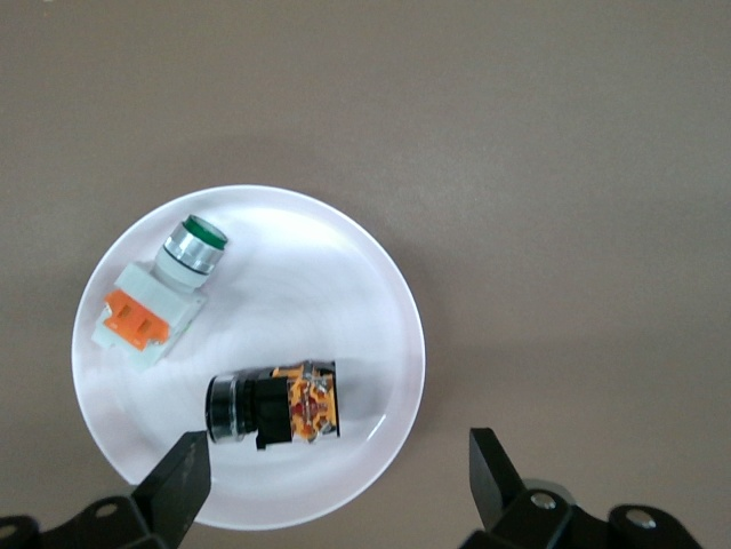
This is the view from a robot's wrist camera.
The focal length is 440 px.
Depth to the pale plate at <377, 286>, please. No need to be exact. Answer in a sentence.
Answer: It's roughly 241 mm from the lens.
Is the separation between pixel <244, 375> and the camera under 500 mm? (yes/no)
Answer: Yes.
What's the camera depth reading for the orange switch at <274, 403>? No need to be exact. Tell me briefly.
Answer: About 223 mm.
Let me know the depth of pixel <544, 199>. No need to be exact. Answer in a sentence.
Answer: The depth is 245 mm.
